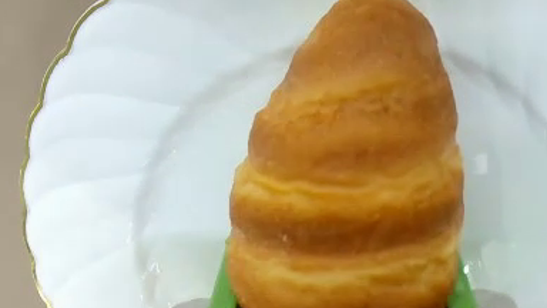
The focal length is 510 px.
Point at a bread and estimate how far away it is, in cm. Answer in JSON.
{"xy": [346, 194], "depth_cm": 10.5}
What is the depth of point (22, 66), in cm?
15.2
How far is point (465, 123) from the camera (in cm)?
13.9
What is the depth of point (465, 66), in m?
0.132
